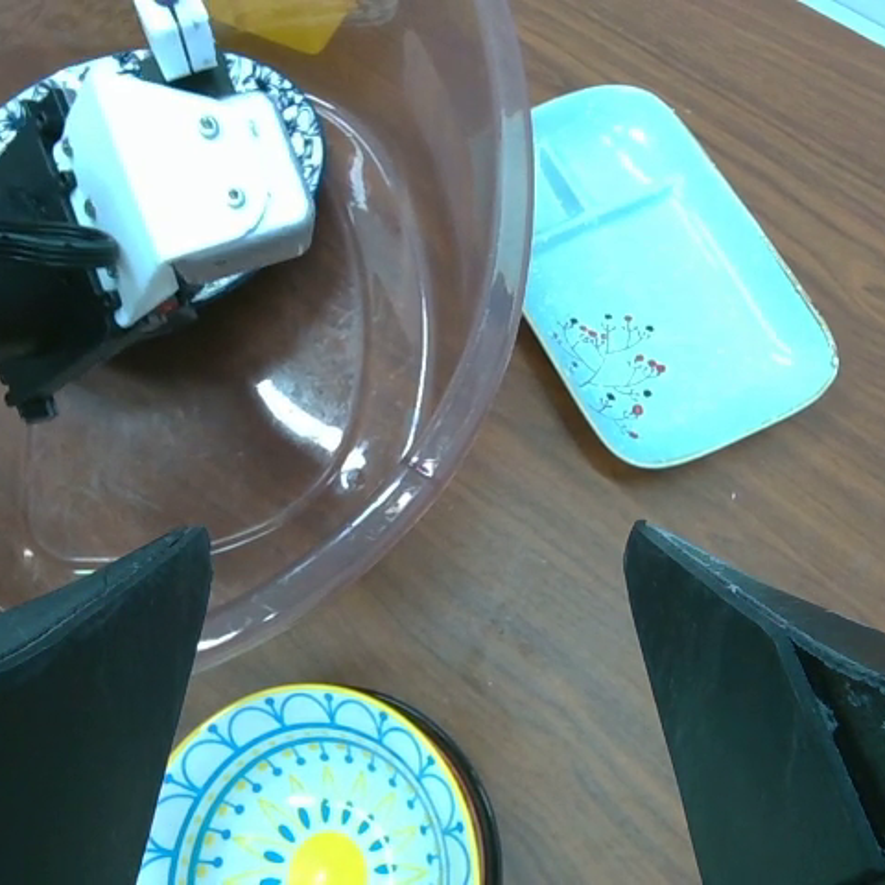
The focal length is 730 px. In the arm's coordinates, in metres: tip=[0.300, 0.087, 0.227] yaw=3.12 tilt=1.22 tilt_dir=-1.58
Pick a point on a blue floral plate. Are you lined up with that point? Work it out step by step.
Blue floral plate: pixel (310, 784)
Going straight down, the gripper lands at: (436, 639)
Error right in the image ≈ -0.047 m
Error up in the image ≈ -0.060 m
Image right, in the arm's axes = (cos(yaw), sin(yaw)) = (cos(3.12), sin(3.12)) = (-1.000, 0.022)
Image up, in the arm's axes = (-sin(yaw), cos(yaw)) = (-0.022, -1.000)
Move = error right * image right + error up * image up = -0.047 * (-1.000, 0.022) + (-0.060) * (-0.022, -1.000) = (0.048, 0.059) m
New position = tip + move = (0.300, 0.087) + (0.048, 0.059) = (0.348, 0.146) m
Distance to move = sqrt(0.048^2 + 0.059^2) = 0.076 m
Lined up (within 0.02 m)? 0.076 >= 0.02, so no
